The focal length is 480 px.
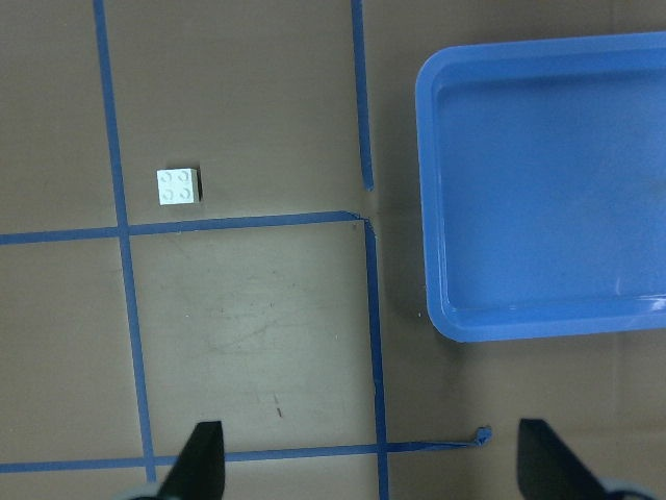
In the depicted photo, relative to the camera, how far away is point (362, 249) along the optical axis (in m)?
0.473

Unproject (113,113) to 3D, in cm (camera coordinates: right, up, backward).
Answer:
(-21.3, 13.3, -46.3)

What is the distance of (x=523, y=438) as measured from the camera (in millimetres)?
140

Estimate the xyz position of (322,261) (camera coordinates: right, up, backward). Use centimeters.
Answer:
(-1.3, -1.0, -47.5)

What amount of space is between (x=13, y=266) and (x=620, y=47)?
23.80 inches

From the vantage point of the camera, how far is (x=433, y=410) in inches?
19.30

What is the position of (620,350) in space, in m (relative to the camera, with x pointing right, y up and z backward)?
(0.285, -0.098, -0.481)

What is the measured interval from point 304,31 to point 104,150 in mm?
223

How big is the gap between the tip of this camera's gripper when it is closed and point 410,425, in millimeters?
359

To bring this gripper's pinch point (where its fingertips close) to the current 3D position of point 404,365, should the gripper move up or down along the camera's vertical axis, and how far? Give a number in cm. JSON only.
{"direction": "down", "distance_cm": 5.6}

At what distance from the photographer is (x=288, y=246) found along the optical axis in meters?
0.474

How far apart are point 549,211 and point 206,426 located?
41.7 cm

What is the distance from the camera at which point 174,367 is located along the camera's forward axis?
19.22 inches

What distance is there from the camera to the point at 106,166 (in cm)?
46.8

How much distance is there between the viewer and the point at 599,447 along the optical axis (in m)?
0.492

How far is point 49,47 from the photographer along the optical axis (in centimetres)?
45.6

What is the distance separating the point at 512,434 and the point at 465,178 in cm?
26.4

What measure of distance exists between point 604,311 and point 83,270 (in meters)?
0.506

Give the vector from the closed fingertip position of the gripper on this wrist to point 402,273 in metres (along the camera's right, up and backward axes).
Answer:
(0.053, 0.036, -0.315)

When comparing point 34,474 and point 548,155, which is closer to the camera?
point 548,155

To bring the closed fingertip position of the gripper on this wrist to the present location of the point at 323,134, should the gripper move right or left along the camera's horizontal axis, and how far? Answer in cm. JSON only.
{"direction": "left", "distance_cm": 2.4}

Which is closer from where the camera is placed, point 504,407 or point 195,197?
point 195,197

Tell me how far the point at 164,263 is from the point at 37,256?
0.126m

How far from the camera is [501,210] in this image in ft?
1.529

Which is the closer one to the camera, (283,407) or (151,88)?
(151,88)
